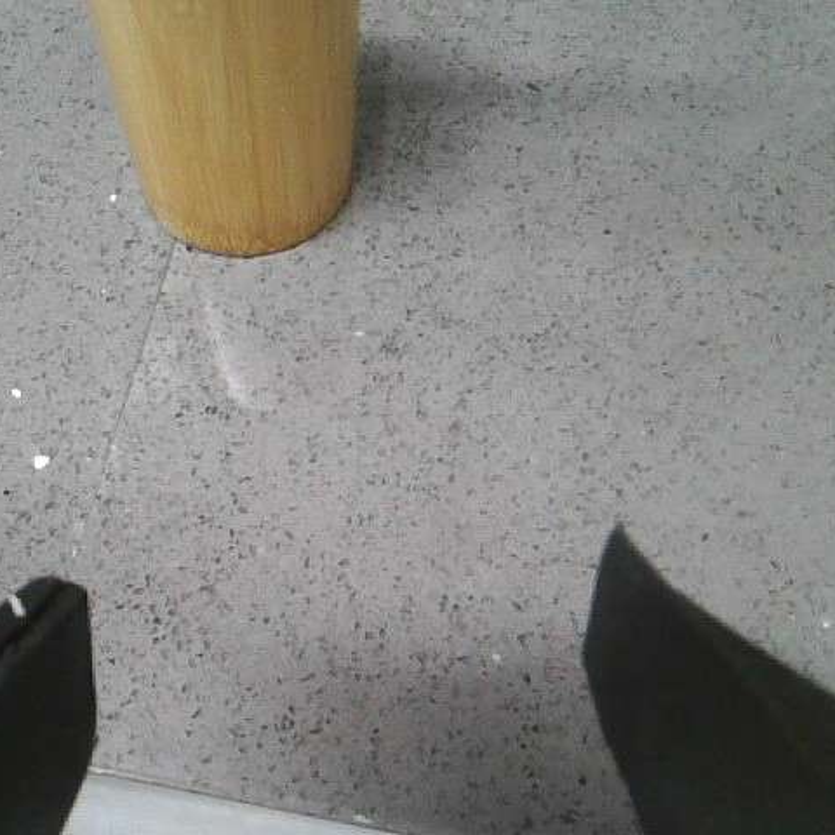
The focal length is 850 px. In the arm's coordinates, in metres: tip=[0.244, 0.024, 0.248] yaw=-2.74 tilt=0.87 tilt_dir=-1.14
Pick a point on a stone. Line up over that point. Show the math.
Stone: at (124, 420)
Going straight down, the gripper lands at: (355, 759)
Gap right in the picture ≈ -0.073 m
Gap up in the picture ≈ 0.104 m
Picture right, in the arm's axes = (cos(yaw), sin(yaw)) = (cos(-2.74), sin(-2.74)) = (-0.920, -0.391)
Picture up, in the arm's axes = (-sin(yaw), cos(yaw)) = (0.391, -0.920)
Move = gap right · picture right + gap up · picture up = -0.073 · (-0.920, -0.391) + 0.104 · (0.391, -0.920) = (0.108, -0.067) m
Goal = tip + move = (0.244, 0.024) + (0.108, -0.067) = (0.352, -0.043) m
Distance to move = √(0.108² + (-0.067)²) = 0.127 m
Already lined up (within 0.02 m)? 0.127 ≥ 0.02, so no
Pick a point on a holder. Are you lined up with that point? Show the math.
Holder: at (233, 113)
Going straight down, the gripper lands at: (355, 759)
Gap right in the picture ≈ -0.029 m
Gap up in the picture ≈ 0.167 m
Picture right, in the arm's axes = (cos(yaw), sin(yaw)) = (cos(-2.74), sin(-2.74)) = (-0.920, -0.391)
Picture up, in the arm's axes = (-sin(yaw), cos(yaw)) = (0.391, -0.920)
Move = gap right · picture right + gap up · picture up = -0.029 · (-0.920, -0.391) + 0.167 · (0.391, -0.920) = (0.092, -0.142) m
Goal = tip + move = (0.244, 0.024) + (0.092, -0.142) = (0.336, -0.118) m
Distance to move = √(0.092² + (-0.142)²) = 0.169 m
Lined up (within 0.02 m)? 0.169 ≥ 0.02, so no
